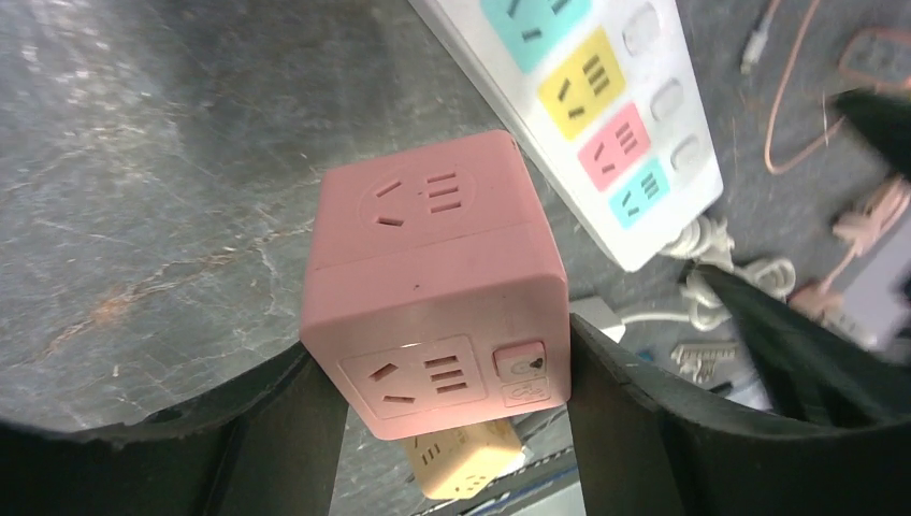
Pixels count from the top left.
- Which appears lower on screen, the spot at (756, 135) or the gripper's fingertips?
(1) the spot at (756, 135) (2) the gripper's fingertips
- (2) the gripper's fingertips
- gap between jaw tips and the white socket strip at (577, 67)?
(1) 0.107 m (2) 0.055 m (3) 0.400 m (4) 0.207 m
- (1) 0.107 m
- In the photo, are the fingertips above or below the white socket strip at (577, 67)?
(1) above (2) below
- (2) below
